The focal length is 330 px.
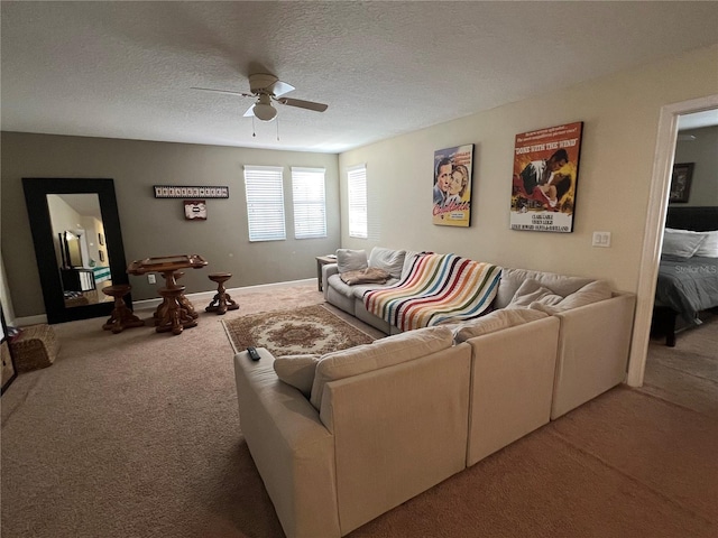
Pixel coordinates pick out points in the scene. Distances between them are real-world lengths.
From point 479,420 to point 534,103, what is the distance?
9.23ft

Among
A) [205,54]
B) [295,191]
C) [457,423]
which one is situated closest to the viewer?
[457,423]

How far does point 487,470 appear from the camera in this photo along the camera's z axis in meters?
1.81

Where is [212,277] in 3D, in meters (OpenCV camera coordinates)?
(-2.07, 0.12, 4.69)

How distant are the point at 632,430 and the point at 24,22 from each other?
4.18 m

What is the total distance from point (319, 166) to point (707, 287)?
5555mm

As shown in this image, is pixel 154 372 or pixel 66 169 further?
pixel 66 169

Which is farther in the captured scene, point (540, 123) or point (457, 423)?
point (540, 123)

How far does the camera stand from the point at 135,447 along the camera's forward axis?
6.75 feet

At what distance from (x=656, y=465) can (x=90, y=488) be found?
3077 mm

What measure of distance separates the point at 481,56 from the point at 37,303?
5.81 metres

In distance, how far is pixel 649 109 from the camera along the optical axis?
92.1 inches

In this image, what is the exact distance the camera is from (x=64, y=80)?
2.46m

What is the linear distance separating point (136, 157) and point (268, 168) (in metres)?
1.88

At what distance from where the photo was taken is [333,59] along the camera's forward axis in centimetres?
223

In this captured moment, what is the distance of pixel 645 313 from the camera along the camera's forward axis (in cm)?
250

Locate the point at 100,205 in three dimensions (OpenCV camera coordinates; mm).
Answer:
(-3545, -869, 4539)

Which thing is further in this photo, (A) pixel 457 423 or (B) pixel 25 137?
(B) pixel 25 137

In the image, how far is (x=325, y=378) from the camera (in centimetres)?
139

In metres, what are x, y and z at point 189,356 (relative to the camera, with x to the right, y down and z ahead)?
(-1.71, 0.88, 3.32)

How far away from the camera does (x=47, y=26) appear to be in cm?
175

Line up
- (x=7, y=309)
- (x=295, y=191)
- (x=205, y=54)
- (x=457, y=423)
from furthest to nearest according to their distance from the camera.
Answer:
(x=295, y=191), (x=7, y=309), (x=205, y=54), (x=457, y=423)

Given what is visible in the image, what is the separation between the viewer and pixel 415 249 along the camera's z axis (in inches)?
186
